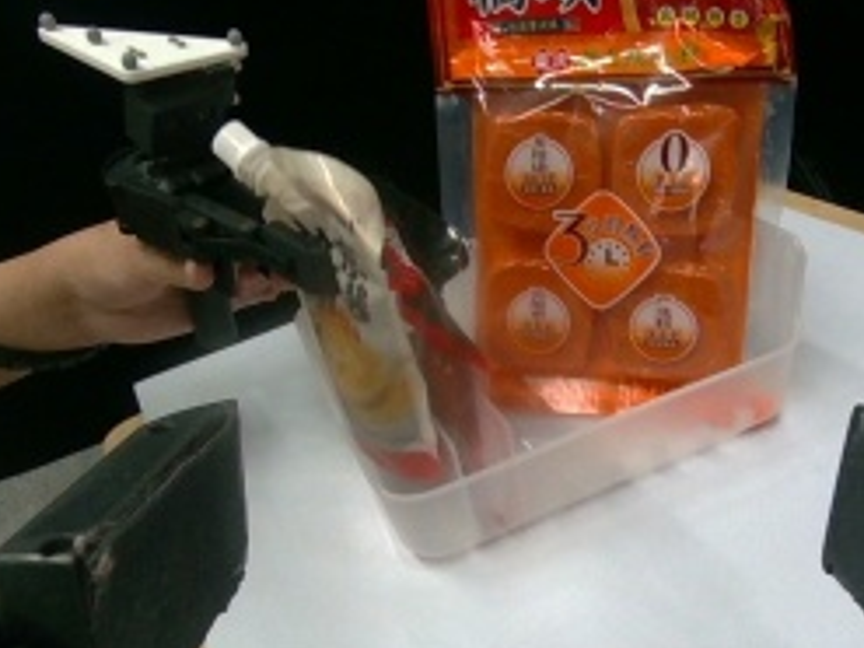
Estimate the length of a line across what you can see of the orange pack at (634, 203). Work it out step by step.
Real span ≈ 16.5 cm
Endpoints: (445, 203), (760, 203)
Apparent span = 760 − 445 = 315 px
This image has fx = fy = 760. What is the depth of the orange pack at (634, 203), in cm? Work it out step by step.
Depth = focal length × real span / apparent span = 760 × 16.5 / 315 = 39.8 cm
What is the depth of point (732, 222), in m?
0.377
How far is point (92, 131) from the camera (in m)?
1.072
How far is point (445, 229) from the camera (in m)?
0.304
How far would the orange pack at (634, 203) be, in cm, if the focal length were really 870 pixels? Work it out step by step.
Depth = focal length × real span / apparent span = 870 × 16.5 / 315 = 45.6 cm
